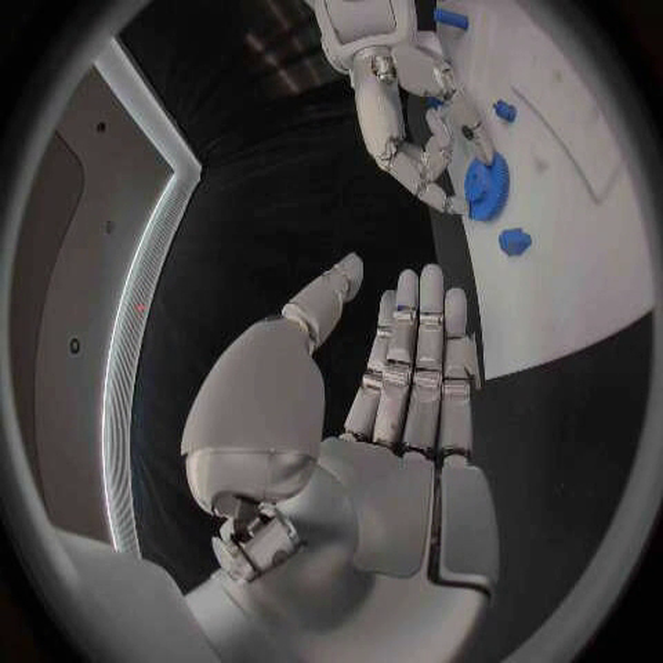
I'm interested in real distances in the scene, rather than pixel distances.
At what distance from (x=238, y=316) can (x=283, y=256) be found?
309 mm

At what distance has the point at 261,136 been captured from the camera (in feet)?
3.747

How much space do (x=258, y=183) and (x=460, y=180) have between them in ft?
3.996

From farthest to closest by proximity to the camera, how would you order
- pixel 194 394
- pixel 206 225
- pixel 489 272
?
pixel 206 225 → pixel 194 394 → pixel 489 272

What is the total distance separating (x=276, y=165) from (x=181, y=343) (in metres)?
1.067

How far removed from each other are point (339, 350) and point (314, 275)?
0.289 meters

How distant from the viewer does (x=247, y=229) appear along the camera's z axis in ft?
3.044

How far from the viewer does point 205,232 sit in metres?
1.042

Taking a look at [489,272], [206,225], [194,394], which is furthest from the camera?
[206,225]

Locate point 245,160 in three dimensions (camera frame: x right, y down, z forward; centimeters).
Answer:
(-72.5, -108.1, 116.0)

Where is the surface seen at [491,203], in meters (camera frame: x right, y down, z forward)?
(0.154, -0.101, 0.133)

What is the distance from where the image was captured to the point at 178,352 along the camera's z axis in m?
0.837

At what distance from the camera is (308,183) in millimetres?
910

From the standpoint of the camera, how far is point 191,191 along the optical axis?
129.5 cm

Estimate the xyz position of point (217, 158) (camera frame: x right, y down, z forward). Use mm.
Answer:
(-1103, -1283, 1255)

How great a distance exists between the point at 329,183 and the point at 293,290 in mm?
522

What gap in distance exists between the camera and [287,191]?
929mm

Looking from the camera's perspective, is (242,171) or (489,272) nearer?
(489,272)

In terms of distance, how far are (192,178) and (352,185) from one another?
1644 millimetres

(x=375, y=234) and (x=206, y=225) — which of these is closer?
(x=375, y=234)

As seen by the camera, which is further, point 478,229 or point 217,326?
point 217,326

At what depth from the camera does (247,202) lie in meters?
0.996

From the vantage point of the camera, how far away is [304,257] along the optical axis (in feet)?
2.609
